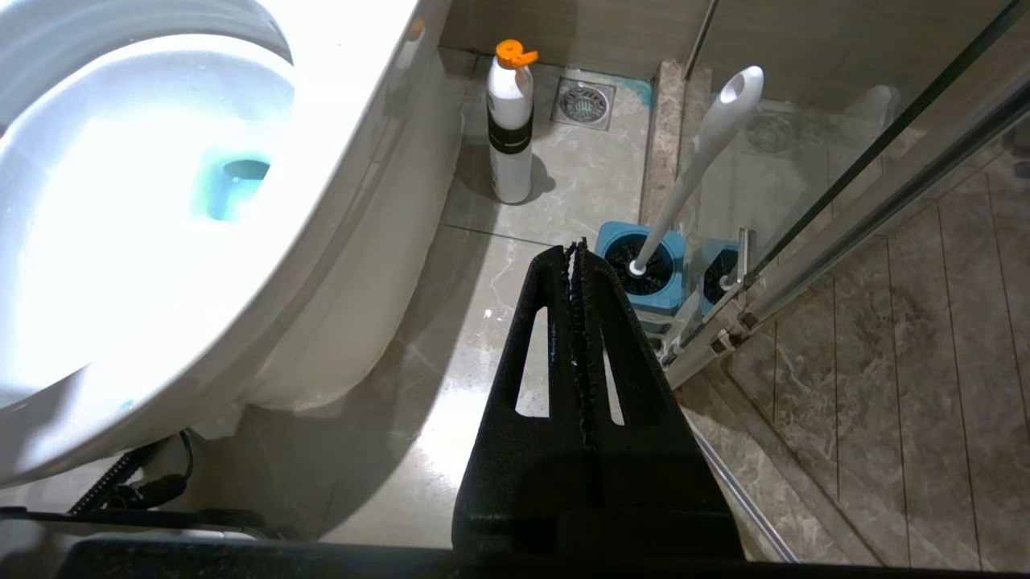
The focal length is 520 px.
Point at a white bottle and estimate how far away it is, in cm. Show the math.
Position in the image: (509, 81)
Edges: (488, 120), (532, 122)
Size in pixels = √((532 - 488)² + (122 - 120)²) = 44 px
True size ≈ 5.5 cm
Depth = focal length × true size / size in pixels = 520 × 5.5 / 44 = 65.0 cm
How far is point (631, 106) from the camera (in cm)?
87.5
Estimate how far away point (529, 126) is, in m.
0.657
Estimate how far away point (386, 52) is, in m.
0.379
